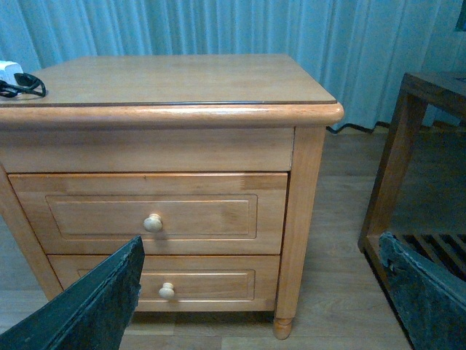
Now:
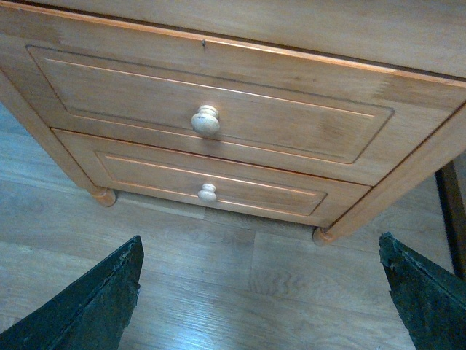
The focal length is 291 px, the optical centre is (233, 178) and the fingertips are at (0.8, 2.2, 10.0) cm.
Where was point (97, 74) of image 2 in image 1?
[86, 206]
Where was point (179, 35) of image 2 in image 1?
[132, 175]
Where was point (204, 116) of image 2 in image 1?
[150, 218]
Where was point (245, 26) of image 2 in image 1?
[163, 165]
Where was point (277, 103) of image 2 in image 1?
[192, 204]
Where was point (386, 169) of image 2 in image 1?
[278, 237]
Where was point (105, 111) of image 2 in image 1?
[88, 232]
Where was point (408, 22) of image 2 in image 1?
[236, 151]
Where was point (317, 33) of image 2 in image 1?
[198, 163]
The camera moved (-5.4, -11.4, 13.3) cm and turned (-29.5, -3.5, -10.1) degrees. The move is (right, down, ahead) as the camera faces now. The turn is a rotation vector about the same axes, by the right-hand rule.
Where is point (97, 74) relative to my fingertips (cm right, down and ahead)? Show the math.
Match in image 1: (86, 206)
Lens distortion: small
With the camera's turn undone = (86, 206) rotated by (29.5, 3.5, 10.1) degrees = (104, 22)
Shift in y = 22 − 74 = -52 px
Pixels from centre = 22 − 178 = -156 px
Depth = (focal length × move down − pixels from centre × move ahead) / shift = (291 × (-11.4) − (-156) × 13.3) / (-52) = (-3317.4 − (-2074.8)) / (-52) = -1242.6 / (-52) = 23.9 cm
Right of the camera = (x − centre x) × depth / focal length = (97 − 233) × 23.9 / 291 = -11.2 cm
Down from the camera = (y − centre y) × depth / focal length = (74 − 178) × 23.9 / 291 = -8.5 cm
From the fingertips = (right, down, depth) − fingertips = (-11.2, -8.5, 23.9) − (0.8, 2.2, 10.0) = (-12.0, -10.7, 13.9) cm
Between the fingers? no
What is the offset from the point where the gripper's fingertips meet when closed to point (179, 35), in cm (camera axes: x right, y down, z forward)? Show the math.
Match in image 1: (132, 175)
Lens distortion: small
With the camera's turn undone = (132, 175) rotated by (29.5, 3.5, 10.1) degrees = (154, -8)
Shift in y = -8 − 35 = -43 px
Pixels from centre = -8 − 178 = -186 px
Depth = (focal length × move down − pixels from centre × move ahead) / shift = (291 × (-11.4) − (-186) × 13.3) / (-43) = (-3317.4 − (-2473.8)) / (-43) = -843.6 / (-43) = 19.6 cm
Right of the camera = (x − centre x) × depth / focal length = (179 − 233) × 19.6 / 291 = -3.6 cm
Down from the camera = (y − centre y) × depth / focal length = (35 − 178) × 19.6 / 291 = -9.6 cm
From the fingertips = (right, down, depth) − fingertips = (-3.6, -9.6, 19.6) − (0.8, 2.2, 10.0) = (-4.4, -11.8, 9.6) cm
Between the fingers? no
